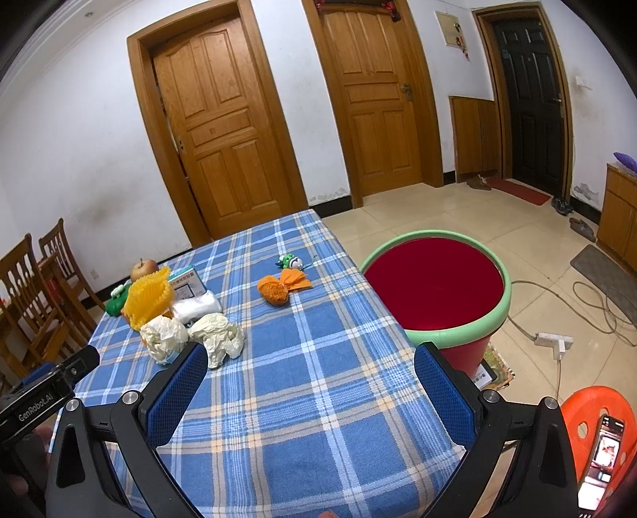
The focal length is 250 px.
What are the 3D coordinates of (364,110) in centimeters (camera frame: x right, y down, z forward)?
(43.5, -138.0, 172.9)

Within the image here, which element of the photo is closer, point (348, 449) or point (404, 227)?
point (348, 449)

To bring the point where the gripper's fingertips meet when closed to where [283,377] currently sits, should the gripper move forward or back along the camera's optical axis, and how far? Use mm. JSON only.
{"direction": "forward", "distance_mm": 89}

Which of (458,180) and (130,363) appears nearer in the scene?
(130,363)

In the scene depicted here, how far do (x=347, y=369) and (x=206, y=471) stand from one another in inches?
6.34

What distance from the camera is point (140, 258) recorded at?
171.0cm

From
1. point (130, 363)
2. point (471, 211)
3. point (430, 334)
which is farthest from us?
point (471, 211)

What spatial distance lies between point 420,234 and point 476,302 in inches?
6.47

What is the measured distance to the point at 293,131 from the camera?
1.54m

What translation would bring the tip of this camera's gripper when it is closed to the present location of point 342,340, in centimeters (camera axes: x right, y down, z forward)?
(2.9, 3.1, 11.1)

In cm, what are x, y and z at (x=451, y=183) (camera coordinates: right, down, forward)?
(138.2, -89.8, 206.9)

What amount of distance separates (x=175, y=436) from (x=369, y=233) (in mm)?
1550

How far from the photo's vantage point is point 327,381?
0.20m

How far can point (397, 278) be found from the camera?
17.43 inches

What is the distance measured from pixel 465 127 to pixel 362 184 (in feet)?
4.05

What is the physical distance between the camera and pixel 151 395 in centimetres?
6.4

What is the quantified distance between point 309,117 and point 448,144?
1.34m

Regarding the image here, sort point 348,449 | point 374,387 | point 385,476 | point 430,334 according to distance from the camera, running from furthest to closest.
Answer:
point 430,334, point 374,387, point 348,449, point 385,476

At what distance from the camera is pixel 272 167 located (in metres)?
1.84

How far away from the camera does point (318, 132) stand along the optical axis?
1.58m

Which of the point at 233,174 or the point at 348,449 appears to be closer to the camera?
the point at 348,449

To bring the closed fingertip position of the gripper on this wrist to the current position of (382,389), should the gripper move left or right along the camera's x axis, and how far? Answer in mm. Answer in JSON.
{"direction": "right", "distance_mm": 57}

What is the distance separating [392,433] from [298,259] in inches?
10.61

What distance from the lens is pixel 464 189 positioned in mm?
1898

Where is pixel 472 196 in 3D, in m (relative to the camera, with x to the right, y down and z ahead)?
(1.384, -0.664, 1.736)

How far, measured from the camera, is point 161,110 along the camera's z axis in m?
1.32

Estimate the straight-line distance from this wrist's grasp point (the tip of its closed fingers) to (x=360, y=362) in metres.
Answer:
0.11
